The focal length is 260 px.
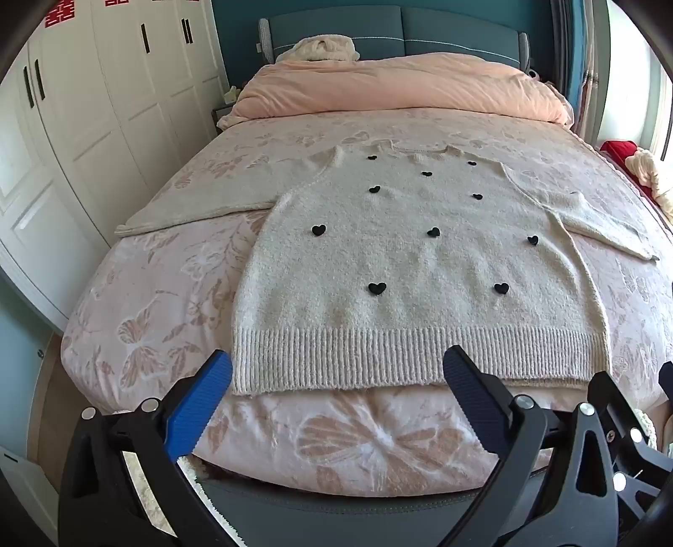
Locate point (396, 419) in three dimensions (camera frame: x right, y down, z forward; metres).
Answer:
(0.054, 0.130, 0.202)

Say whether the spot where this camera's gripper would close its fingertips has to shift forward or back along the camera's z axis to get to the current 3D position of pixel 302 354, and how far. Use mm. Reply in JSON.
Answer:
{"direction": "forward", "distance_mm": 108}

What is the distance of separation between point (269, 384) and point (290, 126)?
79.4 cm

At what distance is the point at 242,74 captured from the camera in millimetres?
1496

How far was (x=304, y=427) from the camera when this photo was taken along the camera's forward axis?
205 mm

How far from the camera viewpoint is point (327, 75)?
2.588 feet

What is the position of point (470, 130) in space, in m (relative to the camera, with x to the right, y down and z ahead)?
(0.430, -0.460, 0.656)

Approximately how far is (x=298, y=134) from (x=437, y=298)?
64.0 centimetres

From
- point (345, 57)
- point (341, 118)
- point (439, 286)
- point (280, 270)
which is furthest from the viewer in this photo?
point (345, 57)

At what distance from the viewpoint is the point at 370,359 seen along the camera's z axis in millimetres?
231

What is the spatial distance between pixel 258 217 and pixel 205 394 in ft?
1.226

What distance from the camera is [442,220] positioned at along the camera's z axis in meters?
0.355

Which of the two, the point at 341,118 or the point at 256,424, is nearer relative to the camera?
the point at 256,424

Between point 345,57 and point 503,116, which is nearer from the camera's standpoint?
point 503,116

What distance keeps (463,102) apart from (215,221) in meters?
1.050

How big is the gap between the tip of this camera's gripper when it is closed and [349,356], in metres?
0.113

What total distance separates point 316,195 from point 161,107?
1384mm

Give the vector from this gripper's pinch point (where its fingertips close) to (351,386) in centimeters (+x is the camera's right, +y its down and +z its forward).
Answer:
(1.4, 6.5, 8.5)

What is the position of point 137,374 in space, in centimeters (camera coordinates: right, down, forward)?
(-24.9, 12.6, 23.7)

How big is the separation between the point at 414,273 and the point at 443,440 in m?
0.187

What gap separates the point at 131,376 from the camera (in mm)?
235

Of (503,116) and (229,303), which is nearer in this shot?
(229,303)

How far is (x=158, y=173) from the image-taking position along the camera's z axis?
3.659 ft

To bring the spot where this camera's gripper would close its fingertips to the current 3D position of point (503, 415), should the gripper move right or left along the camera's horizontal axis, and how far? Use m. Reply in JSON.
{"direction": "right", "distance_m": 0.048}

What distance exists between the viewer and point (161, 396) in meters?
0.221

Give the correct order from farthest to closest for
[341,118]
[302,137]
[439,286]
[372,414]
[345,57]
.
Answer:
[345,57] > [341,118] > [302,137] > [439,286] > [372,414]

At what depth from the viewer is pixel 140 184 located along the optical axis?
0.993 metres
